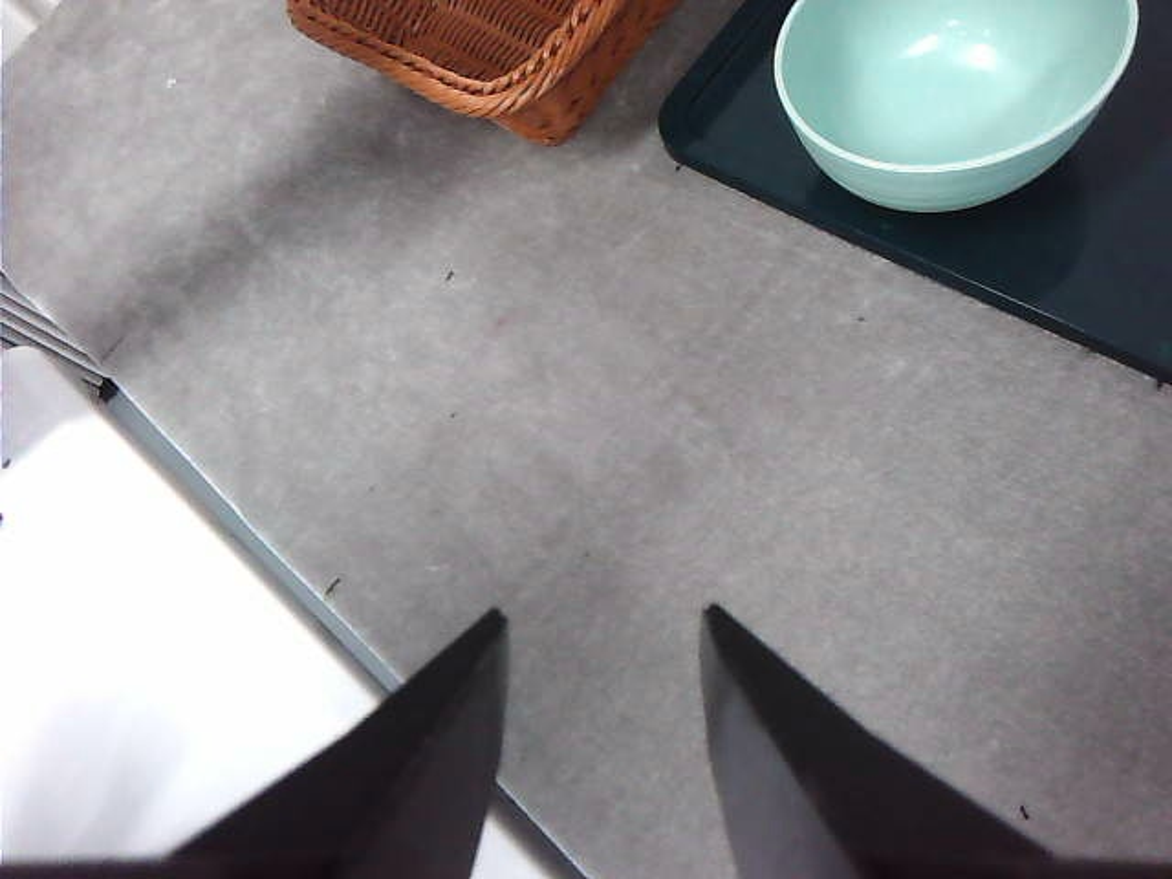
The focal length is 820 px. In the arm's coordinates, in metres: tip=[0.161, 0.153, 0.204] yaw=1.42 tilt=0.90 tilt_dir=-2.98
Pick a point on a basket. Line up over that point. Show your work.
Basket: at (495, 46)
Spot straight below the gripper: (797, 759)
Offset right in the image ≈ -0.119 m
Offset up in the image ≈ 0.360 m
Image right, in the arm's axes = (cos(yaw), sin(yaw)) = (cos(1.42), sin(1.42)) = (0.150, 0.989)
Image up, in the arm's axes = (-sin(yaw), cos(yaw)) = (-0.989, 0.150)
Move = offset right × image right + offset up × image up = -0.119 × (0.150, 0.989) + 0.360 × (-0.989, 0.150) = (-0.374, -0.064) m
New position = tip + move = (0.161, 0.153) + (-0.374, -0.064) = (-0.213, 0.089) m
Length of the move = √((-0.374)² + (-0.064)²) = 0.379 m
Lined up before the move (within 0.02 m)? 0.379 ≥ 0.02, so no
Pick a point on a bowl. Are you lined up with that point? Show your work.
Bowl: at (953, 94)
Spot straight below the gripper: (797, 759)
Offset right in the image ≈ 0.093 m
Offset up in the image ≈ 0.255 m
Image right, in the arm's axes = (cos(yaw), sin(yaw)) = (cos(1.42), sin(1.42)) = (0.150, 0.989)
Image up, in the arm's axes = (-sin(yaw), cos(yaw)) = (-0.989, 0.150)
Move = offset right × image right + offset up × image up = 0.093 × (0.150, 0.989) + 0.255 × (-0.989, 0.150) = (-0.238, 0.130) m
New position = tip + move = (0.161, 0.153) + (-0.238, 0.130) = (-0.077, 0.283) m
Length of the move = √((-0.238)² + 0.130²) = 0.271 m
Lined up (within 0.02 m)? 0.271 ≥ 0.02, so no
